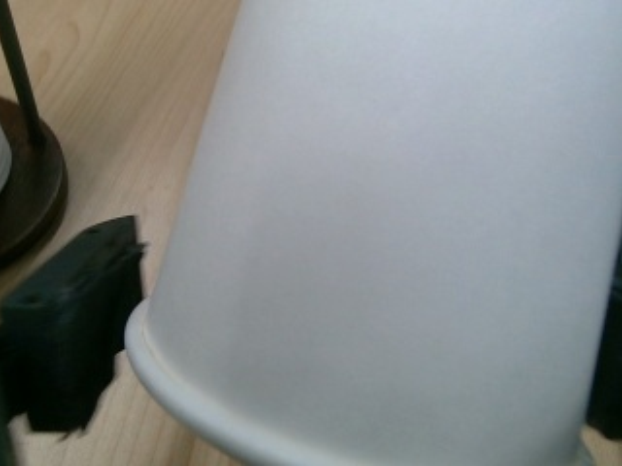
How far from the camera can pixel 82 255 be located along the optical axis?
71 millimetres

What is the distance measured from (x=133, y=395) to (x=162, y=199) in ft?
0.31

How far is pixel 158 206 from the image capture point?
8.01 inches

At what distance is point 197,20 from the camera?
29.1 cm

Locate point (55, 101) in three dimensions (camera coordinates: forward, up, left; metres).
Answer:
(0.221, 0.073, 0.142)

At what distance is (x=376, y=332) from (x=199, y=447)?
5.00 inches

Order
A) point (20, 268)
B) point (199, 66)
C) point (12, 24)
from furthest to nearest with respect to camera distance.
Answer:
1. point (199, 66)
2. point (20, 268)
3. point (12, 24)

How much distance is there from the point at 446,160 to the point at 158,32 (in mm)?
278

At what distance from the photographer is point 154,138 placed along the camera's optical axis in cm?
22.6

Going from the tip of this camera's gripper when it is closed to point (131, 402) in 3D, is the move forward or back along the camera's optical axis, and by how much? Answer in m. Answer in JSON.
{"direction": "forward", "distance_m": 0.041}

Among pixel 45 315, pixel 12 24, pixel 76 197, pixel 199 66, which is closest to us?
pixel 45 315

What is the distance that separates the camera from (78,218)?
18.9 centimetres

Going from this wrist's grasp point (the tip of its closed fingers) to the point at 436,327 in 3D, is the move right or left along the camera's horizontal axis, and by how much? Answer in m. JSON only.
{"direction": "right", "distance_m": 0.018}

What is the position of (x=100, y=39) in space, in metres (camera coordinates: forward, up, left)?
(0.255, 0.123, 0.134)

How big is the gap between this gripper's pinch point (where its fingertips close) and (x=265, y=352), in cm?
5.3

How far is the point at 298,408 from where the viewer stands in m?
0.06

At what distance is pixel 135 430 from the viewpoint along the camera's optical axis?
15.1cm

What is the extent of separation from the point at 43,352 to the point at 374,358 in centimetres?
4.7

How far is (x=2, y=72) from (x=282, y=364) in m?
0.26

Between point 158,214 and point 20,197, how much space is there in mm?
60

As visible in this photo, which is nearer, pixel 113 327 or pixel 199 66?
pixel 113 327

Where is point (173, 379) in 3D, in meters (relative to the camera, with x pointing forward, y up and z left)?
(0.069, -0.025, 0.023)

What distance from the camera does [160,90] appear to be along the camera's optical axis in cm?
24.6

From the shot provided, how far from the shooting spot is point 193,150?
229 mm

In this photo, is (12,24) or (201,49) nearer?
(12,24)

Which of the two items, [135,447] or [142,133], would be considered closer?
[135,447]

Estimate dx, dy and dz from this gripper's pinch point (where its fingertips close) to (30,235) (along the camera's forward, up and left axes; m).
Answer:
(0.055, 0.006, 0.119)
